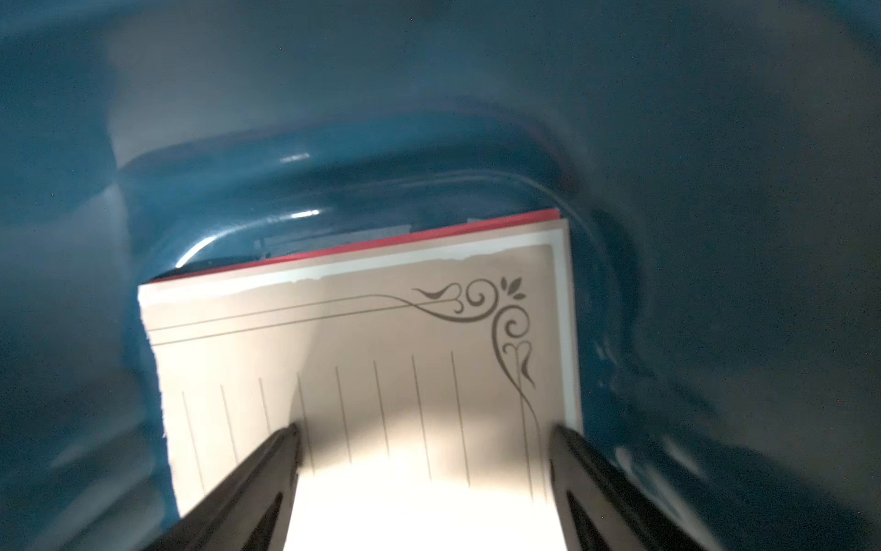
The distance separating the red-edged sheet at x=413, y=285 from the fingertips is 0.047 m.
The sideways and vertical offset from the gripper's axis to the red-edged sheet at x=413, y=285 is 0.005 m to the left and 0.044 m up.
